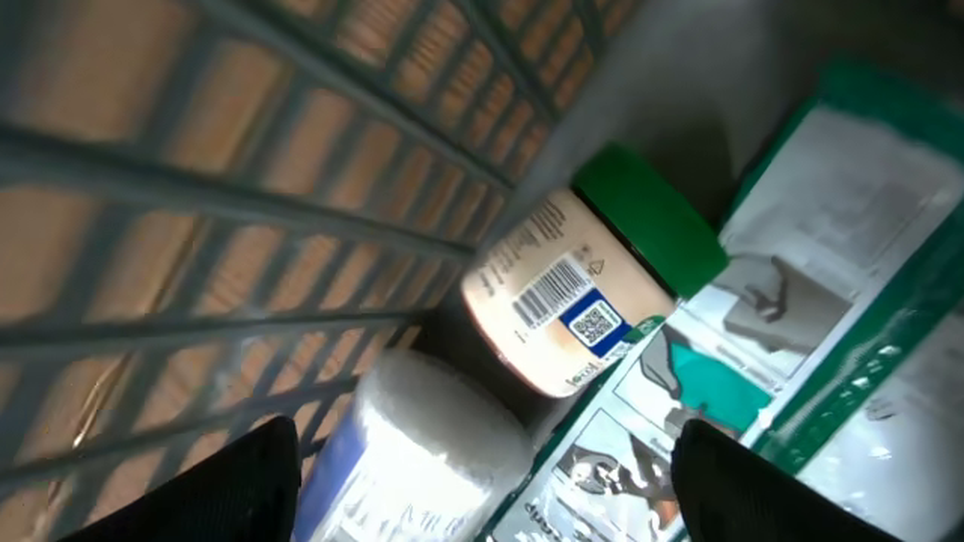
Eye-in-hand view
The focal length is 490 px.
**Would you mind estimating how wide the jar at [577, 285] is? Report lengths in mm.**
My estimate is 58 mm.

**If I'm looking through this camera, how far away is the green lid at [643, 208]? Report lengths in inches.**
About 7 in.

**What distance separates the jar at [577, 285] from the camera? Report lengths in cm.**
Around 16 cm.

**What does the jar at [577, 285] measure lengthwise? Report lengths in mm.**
I'd guess 84 mm.

